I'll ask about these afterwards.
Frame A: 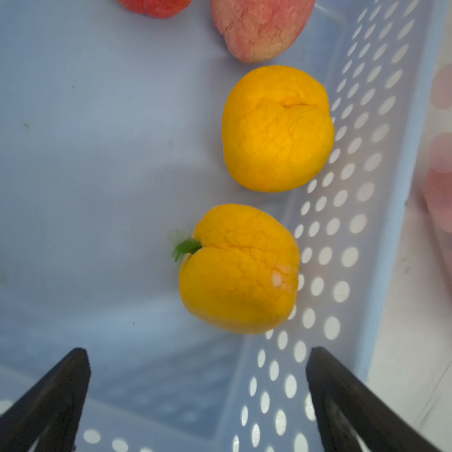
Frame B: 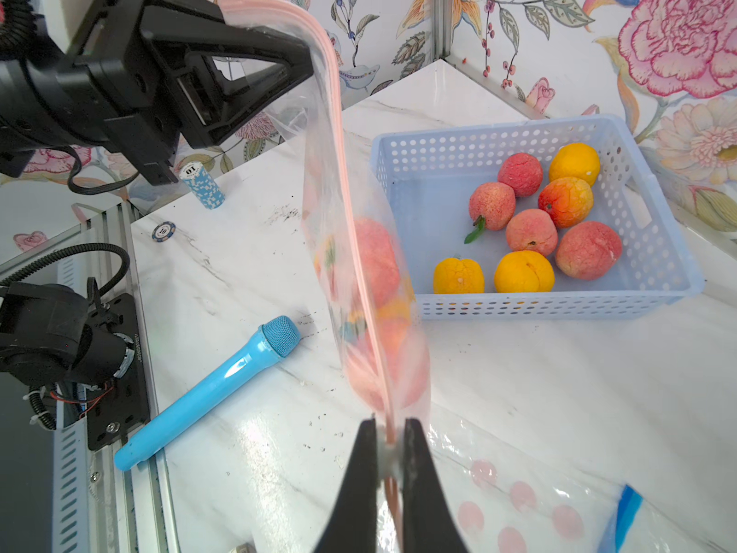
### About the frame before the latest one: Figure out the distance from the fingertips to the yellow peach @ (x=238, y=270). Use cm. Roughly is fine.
4 cm

